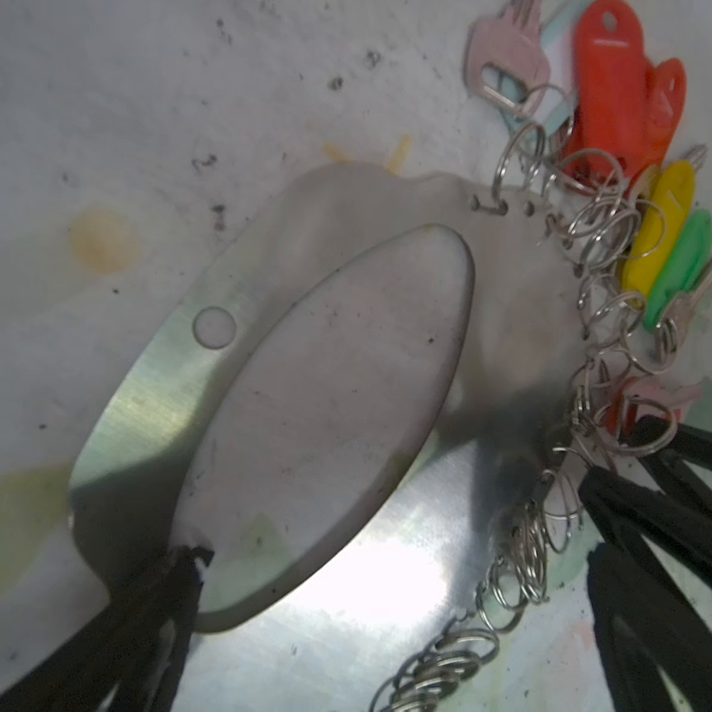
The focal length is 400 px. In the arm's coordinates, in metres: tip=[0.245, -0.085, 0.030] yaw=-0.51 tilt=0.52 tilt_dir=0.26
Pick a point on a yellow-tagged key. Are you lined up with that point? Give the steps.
Yellow-tagged key: pixel (671, 196)
Going straight down, the gripper lands at: (361, 525)
Offset right in the image ≈ 0.109 m
Offset up in the image ≈ 0.091 m
Image right, in the arm's axes = (cos(yaw), sin(yaw)) = (cos(-0.51), sin(-0.51)) = (0.873, -0.488)
Image up, in the arm's axes = (-sin(yaw), cos(yaw)) = (0.488, 0.873)
Move = offset right × image right + offset up × image up = 0.109 × (0.873, -0.488) + 0.091 × (0.488, 0.873) = (0.140, 0.026) m
Goal = tip + move = (0.245, -0.085) + (0.140, 0.026) = (0.385, -0.059) m
Length of the move = √(0.140² + 0.026²) = 0.142 m
Lined up (within 0.02 m)? 0.142 ≥ 0.02, so no
